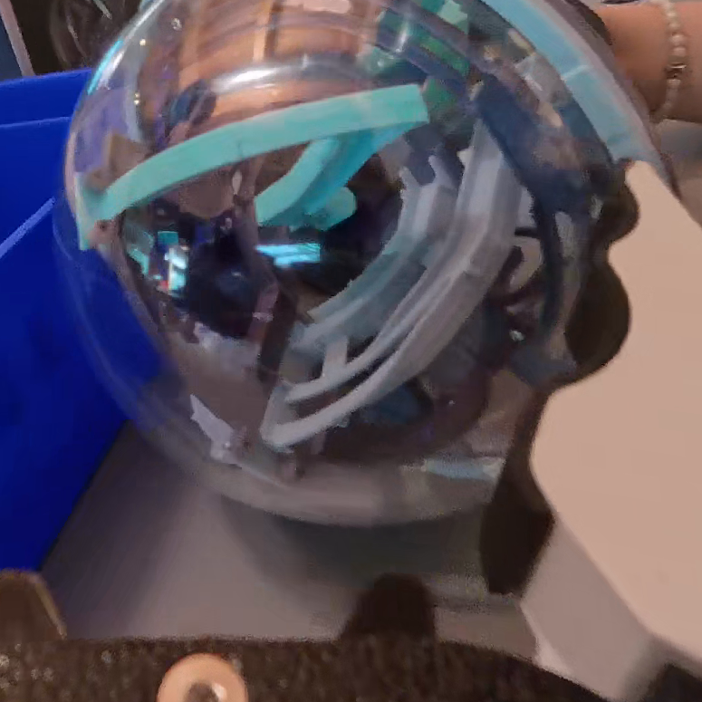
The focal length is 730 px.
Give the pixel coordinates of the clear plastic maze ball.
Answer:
[355,209]

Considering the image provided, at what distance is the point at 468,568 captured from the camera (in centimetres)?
22.3

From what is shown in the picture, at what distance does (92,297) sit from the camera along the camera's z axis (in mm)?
168

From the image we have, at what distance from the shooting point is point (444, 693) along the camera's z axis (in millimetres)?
59

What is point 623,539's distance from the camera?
75mm

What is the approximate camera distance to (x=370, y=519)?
0.18 m

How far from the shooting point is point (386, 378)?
0.501 feet
